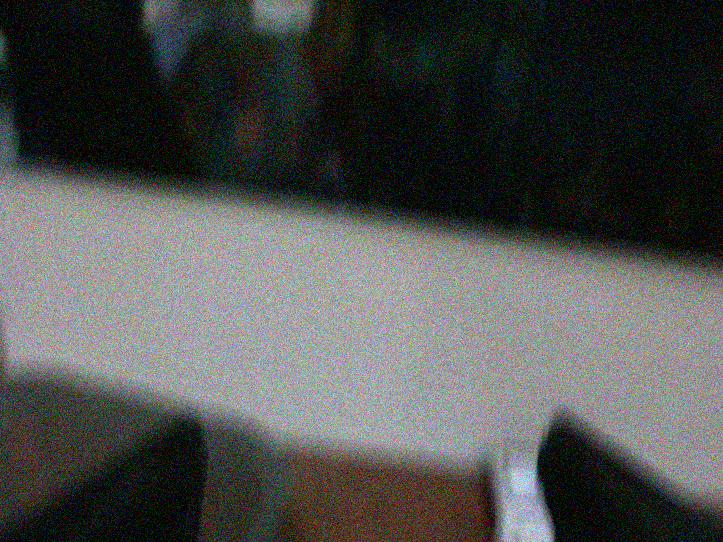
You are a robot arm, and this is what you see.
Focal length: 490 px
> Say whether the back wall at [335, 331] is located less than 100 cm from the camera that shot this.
Yes.
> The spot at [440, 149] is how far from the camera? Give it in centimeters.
It's about 69.2 cm away.
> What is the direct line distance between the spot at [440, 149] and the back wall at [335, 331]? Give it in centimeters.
That's roughly 30.1 cm.
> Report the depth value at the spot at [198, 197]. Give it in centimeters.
Estimated at 68.7 cm.
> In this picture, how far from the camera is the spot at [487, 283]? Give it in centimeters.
66.7 cm or so.
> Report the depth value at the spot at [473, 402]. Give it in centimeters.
The depth is 73.5 cm.
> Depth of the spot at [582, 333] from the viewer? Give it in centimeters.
Close to 68.3 cm.
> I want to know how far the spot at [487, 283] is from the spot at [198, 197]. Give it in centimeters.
Close to 41.8 cm.
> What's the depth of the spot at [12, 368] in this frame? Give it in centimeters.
The camera is 77.4 cm from the spot at [12, 368].
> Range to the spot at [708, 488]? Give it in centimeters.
76.3 cm from the camera.
